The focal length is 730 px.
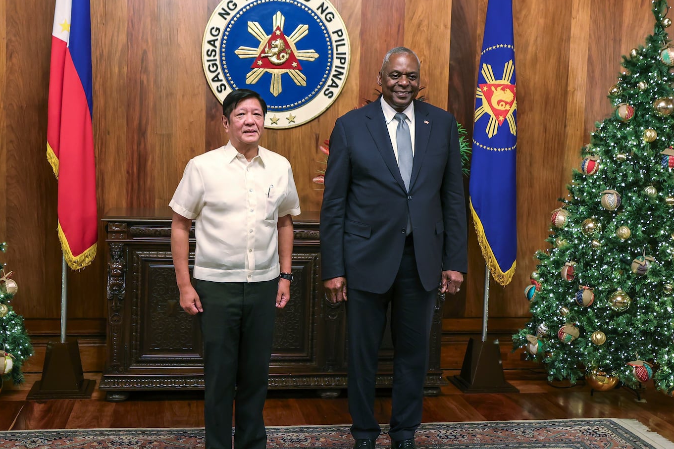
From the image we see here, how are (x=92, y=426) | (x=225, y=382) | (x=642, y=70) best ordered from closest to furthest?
(x=225, y=382) < (x=92, y=426) < (x=642, y=70)

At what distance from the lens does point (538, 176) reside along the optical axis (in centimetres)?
465

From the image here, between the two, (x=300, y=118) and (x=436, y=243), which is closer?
(x=436, y=243)

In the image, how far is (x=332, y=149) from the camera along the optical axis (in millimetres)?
2863

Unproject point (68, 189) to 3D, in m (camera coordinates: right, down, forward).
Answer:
(-1.37, -0.18, 3.70)

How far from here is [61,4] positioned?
3.68 m

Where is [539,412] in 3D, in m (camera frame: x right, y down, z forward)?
(1.02, 0.95, 3.73)

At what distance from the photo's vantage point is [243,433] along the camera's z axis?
2.73 metres

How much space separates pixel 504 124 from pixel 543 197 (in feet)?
2.77

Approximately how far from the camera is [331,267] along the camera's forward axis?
283 centimetres

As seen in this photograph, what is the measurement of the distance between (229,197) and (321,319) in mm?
1462

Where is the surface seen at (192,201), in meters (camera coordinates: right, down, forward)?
(-0.51, -0.08, 2.56)

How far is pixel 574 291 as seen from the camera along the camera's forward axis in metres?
4.02

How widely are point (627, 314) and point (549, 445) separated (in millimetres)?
1036

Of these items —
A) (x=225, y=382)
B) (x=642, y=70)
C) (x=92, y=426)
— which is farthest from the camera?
(x=642, y=70)

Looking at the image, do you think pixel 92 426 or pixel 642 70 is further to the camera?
pixel 642 70

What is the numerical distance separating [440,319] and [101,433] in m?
1.84

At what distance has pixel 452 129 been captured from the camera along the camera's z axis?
293 centimetres

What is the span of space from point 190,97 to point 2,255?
1.39m

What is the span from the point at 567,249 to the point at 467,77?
1228 millimetres

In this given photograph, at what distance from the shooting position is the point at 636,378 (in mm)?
3856

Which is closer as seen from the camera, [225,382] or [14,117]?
[225,382]

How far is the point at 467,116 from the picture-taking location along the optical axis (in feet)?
14.8
